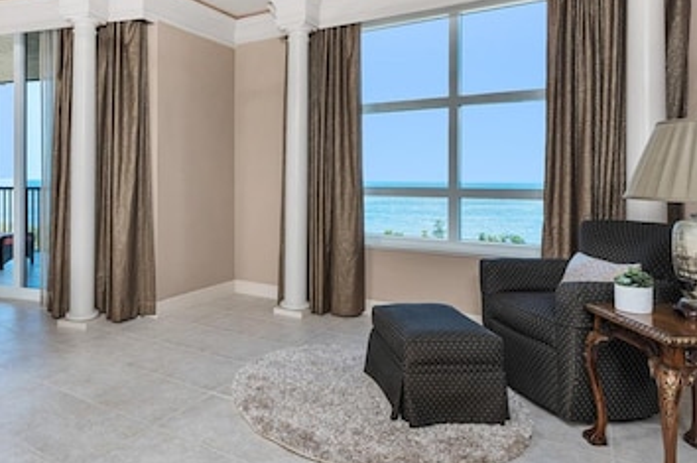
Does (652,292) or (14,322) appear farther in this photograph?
(14,322)

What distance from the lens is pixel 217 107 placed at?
4.49 metres

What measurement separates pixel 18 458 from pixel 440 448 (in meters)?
1.69

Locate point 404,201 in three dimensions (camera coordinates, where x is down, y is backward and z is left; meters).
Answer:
(-0.27, -4.45, -0.41)

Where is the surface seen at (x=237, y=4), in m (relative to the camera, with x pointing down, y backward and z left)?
(-1.95, -4.18, 0.97)

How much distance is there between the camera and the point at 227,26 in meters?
4.46

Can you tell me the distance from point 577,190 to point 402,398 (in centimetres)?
190

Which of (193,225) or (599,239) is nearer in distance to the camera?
(599,239)

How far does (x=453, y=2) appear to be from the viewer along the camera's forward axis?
3.71 m

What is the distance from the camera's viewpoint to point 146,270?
3902mm

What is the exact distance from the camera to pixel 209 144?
4.42m

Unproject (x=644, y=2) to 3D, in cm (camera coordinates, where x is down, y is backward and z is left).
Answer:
(-129, -314, -160)

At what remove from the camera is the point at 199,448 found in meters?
2.17

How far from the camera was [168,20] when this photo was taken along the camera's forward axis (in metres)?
3.81

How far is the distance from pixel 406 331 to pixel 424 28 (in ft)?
9.08

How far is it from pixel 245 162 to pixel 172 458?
10.2 ft

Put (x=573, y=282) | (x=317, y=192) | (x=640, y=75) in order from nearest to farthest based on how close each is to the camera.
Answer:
(x=573, y=282) < (x=640, y=75) < (x=317, y=192)

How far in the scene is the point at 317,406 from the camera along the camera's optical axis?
8.54ft

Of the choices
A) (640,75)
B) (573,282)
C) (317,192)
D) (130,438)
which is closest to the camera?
(130,438)

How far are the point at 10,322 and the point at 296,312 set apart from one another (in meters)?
2.21

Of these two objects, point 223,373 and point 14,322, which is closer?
point 223,373

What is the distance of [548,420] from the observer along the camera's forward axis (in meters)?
2.69

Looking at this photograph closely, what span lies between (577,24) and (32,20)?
402 centimetres
